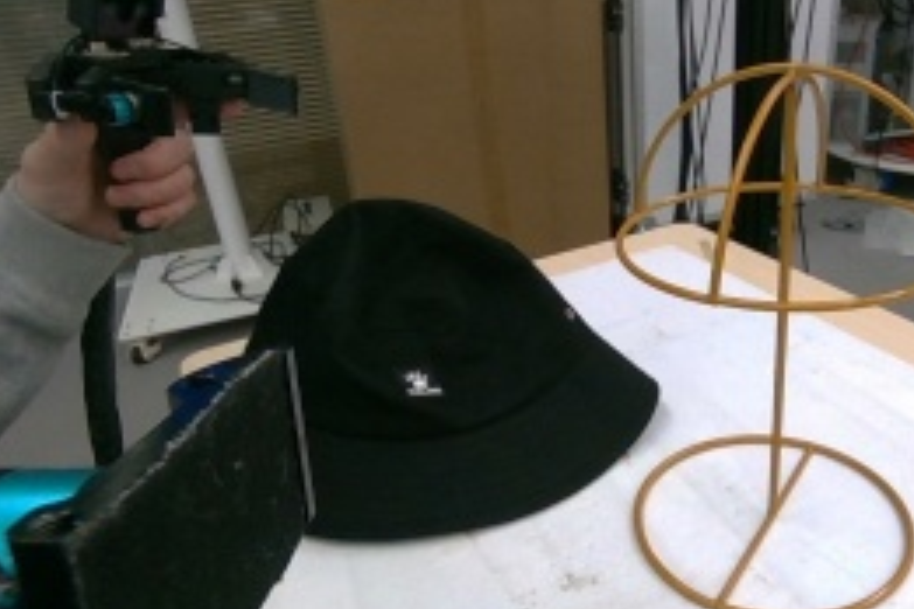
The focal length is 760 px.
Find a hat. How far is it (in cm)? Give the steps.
Position in the image: (474, 404)
Edge pixels: (287, 262), (534, 509)
Size in the image = sqrt((534 - 287)^2 + (509 - 262)^2) = 349 px
Actual size: about 23.5 cm
Distance = focal length * actual size / size in the image = 760 * 23.5 / 349 = 51.2 cm
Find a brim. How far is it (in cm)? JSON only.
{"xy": [404, 491], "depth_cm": 46.5}
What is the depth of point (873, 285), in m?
2.52
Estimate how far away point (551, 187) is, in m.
2.49
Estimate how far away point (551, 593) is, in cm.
41.0
